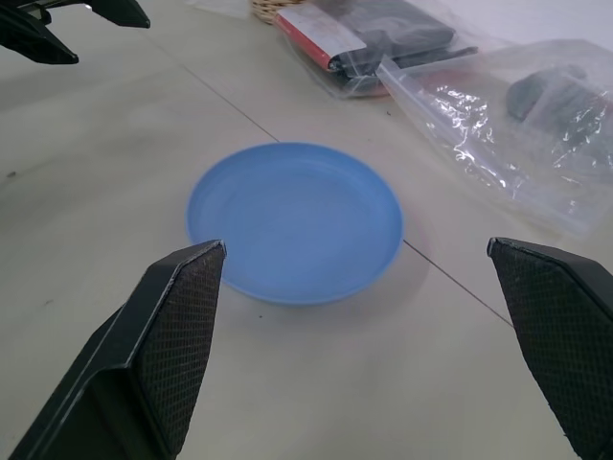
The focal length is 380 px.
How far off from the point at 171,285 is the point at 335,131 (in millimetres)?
434

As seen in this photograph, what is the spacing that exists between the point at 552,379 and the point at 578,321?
1.6cm

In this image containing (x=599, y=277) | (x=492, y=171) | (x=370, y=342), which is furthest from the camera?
(x=492, y=171)

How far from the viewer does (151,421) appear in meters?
0.063

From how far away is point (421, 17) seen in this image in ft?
1.883

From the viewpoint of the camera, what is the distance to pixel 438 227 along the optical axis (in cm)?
38.5

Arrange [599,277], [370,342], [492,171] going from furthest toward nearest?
[492,171], [370,342], [599,277]

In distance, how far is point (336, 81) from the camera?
0.556m

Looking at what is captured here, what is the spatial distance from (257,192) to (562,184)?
0.328 meters

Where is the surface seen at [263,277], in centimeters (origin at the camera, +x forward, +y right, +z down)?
(31.3, -3.1, 3.9)

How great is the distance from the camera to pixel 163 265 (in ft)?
0.245

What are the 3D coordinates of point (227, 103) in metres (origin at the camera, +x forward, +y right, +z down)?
(0.494, -0.097, -0.166)

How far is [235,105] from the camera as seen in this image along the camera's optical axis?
19.40 inches

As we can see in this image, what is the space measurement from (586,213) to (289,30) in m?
0.432

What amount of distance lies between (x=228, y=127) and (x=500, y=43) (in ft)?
1.572

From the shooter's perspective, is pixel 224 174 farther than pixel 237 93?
No

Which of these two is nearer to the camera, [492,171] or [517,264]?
[517,264]

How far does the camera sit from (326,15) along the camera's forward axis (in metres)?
0.542

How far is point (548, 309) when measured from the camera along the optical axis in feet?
0.252

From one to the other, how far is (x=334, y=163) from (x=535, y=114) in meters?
0.266

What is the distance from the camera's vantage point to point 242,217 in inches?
14.26

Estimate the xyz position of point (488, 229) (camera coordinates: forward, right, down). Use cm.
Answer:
(38.8, 19.3, 0.0)
